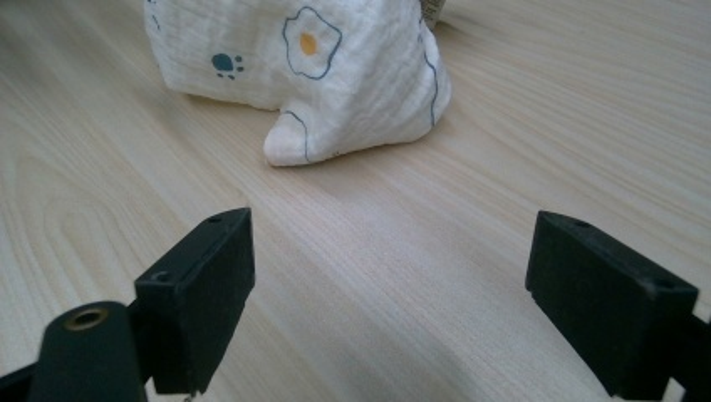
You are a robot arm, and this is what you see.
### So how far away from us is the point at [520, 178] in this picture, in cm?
I'd say 18.0 cm.

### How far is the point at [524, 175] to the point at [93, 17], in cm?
Close to 31.0 cm.

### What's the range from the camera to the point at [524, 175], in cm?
Approximately 18.2 cm.

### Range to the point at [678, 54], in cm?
Roughly 24.5 cm from the viewpoint.

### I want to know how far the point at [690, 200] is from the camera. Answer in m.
0.173 m from the camera.

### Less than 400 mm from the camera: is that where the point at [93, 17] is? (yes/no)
yes

